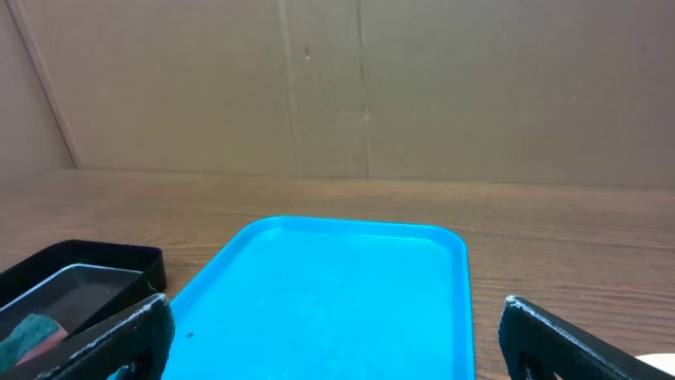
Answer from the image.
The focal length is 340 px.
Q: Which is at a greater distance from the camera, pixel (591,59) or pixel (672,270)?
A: pixel (591,59)
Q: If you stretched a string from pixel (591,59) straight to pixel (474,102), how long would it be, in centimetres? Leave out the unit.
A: 15.8
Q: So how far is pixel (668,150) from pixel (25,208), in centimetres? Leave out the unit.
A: 113.3
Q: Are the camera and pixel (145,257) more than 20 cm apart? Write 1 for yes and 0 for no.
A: 1
